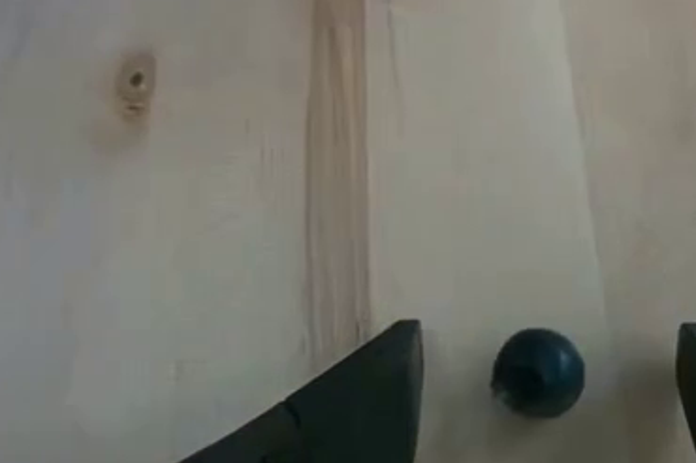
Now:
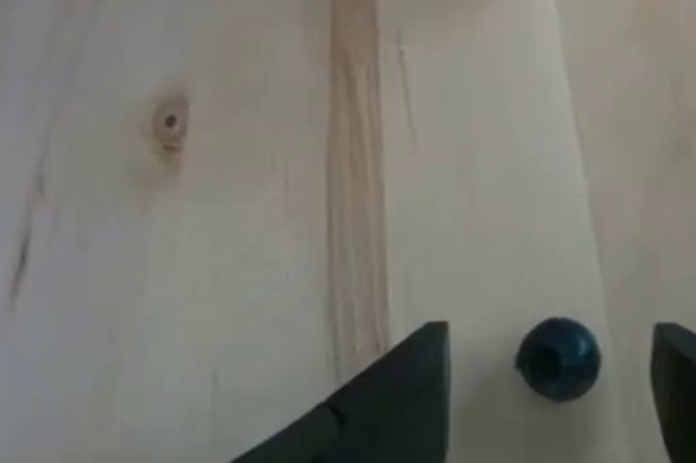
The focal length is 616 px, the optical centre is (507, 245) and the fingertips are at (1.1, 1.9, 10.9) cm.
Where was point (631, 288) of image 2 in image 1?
[632, 280]
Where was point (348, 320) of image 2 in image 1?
[326, 304]
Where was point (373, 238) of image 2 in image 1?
[355, 213]
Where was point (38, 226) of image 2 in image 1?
out of view
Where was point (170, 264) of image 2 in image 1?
[131, 239]
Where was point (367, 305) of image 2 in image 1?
[347, 288]
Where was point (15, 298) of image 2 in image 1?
out of view
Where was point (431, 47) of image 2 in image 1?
[423, 10]
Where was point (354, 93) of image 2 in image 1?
[337, 53]
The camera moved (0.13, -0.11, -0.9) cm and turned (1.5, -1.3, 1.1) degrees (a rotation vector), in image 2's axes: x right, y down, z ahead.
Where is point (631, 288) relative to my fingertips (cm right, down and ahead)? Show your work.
Match in image 1: (632, 280)
Lens distortion: small
Without the rotation = (632, 280) rotated by (-1.5, 1.3, -1.1) degrees = (648, 294)
Disparity in x = 648 - 631 = 17 px
Pixels from centre = 648 - 507 = 141 px
Depth = (focal length * move right - pixels from centre * move ahead) / disparity = (616 * 0.13 - 141 * (-0.9)) / 17 = (80.08 - (-126.9)) / 17 = 206.98 / 17 = 12.2 cm
Right of the camera = (x - centre x) * depth / focal length = (631 - 507) * 12.2 / 616 = 2.5 cm
Down from the camera = (y - centre y) * depth / focal length = (288 - 245) * 12.2 / 616 = 0.9 cm
Offset = (right, down, depth) - fingertips = (2.5, 0.9, 12.2) - (1.1, 1.9, 10.9) = (1.4, -1.0, 1.3) cm
Would closing now pinch that exact spot? no
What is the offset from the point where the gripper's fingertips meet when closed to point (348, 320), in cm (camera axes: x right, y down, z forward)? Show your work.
Match in image 1: (326, 304)
Lens distortion: small
Without the rotation = (326, 304) rotated by (-1.5, 1.3, -1.1) degrees = (342, 323)
Disparity in x = 342 - 348 = -6 px, too small to triangulate
Depth: about 12.4 cm
Right of the camera = (x - centre x) * depth / focal length = (348 - 507) * 12.4 / 616 = -3.2 cm
Down from the camera = (y - centre y) * depth / focal length = (320 - 245) * 12.4 / 616 = 1.5 cm
Offset = (right, down, depth) - fingertips = (-3.2, 1.5, 12.4) - (1.1, 1.9, 10.9) = (-4.3, -0.4, 1.5) cm
Would closing now pinch that exact spot? maybe
